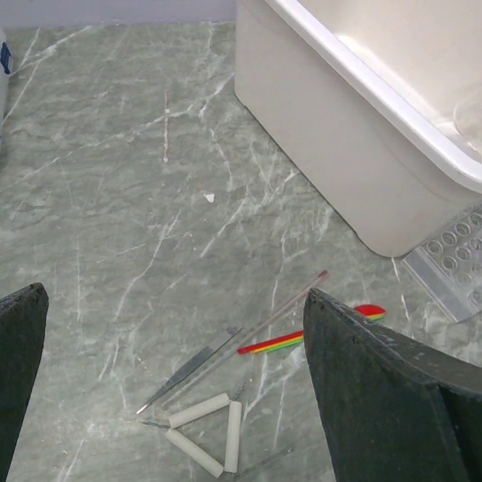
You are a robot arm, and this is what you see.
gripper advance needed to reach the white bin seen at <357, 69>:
20 centimetres
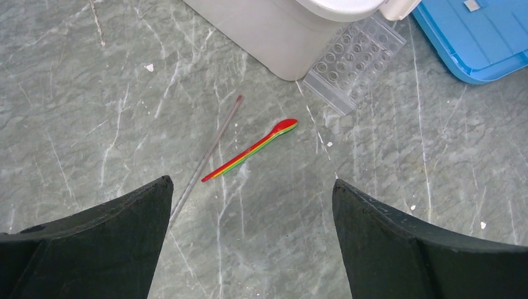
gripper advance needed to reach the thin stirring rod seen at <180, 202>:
7 centimetres
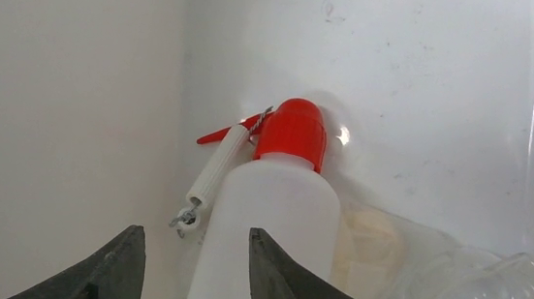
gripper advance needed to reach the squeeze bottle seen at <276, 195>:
3 centimetres
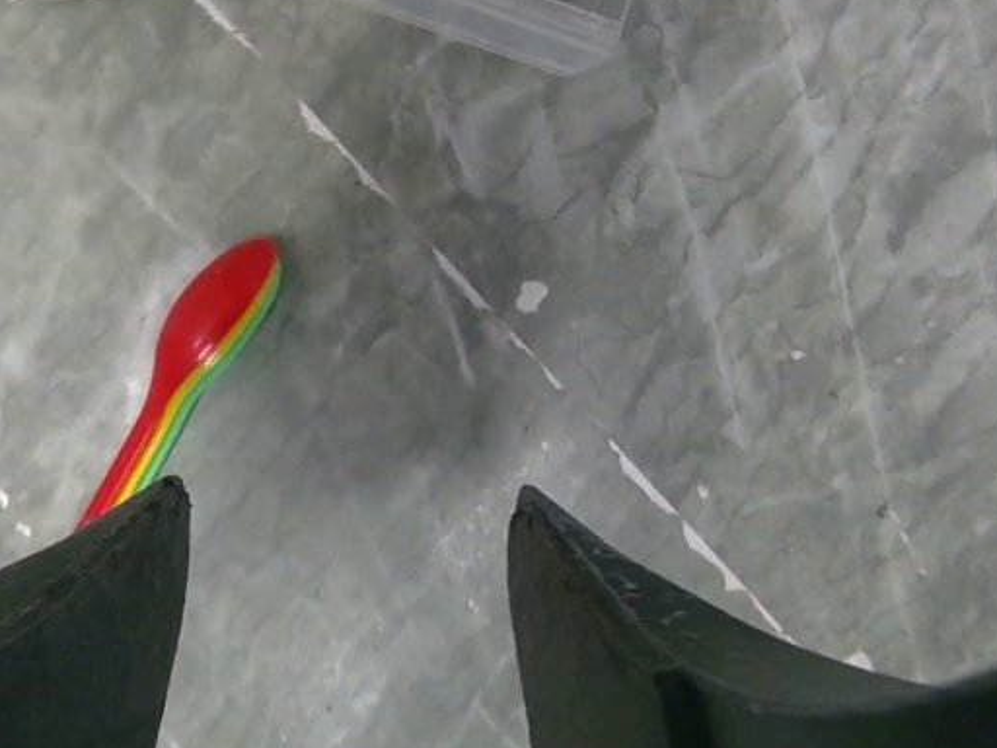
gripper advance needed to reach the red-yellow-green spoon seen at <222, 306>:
4 centimetres
